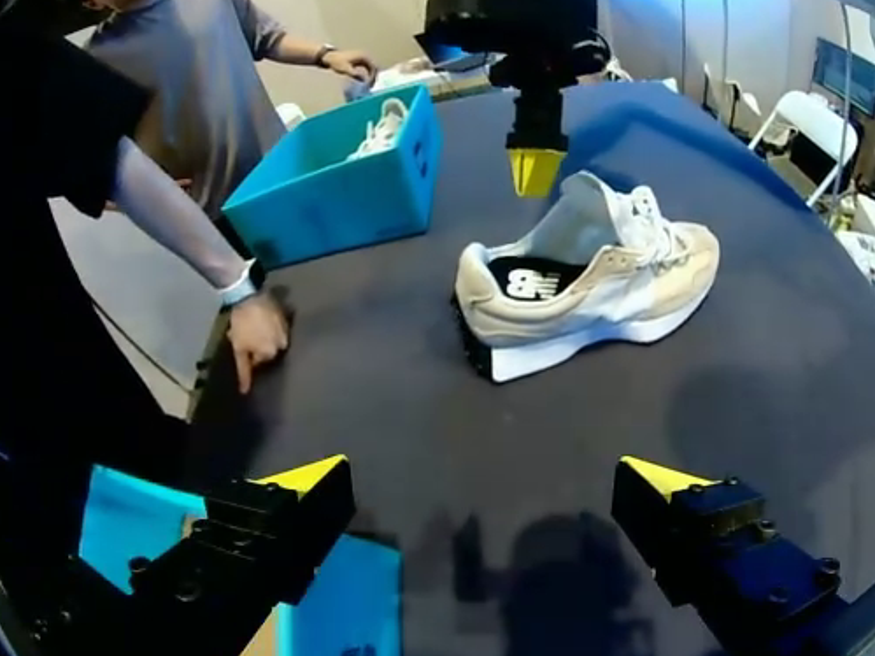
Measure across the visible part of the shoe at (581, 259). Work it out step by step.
Real size ≈ 14.5 cm
Edges: (562, 186), (603, 341)
Apparent size = √((603 - 562)² + (341 - 186)²) = 160 px
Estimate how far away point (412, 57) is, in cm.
195.2
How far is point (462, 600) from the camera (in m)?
0.226
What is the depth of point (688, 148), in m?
0.570
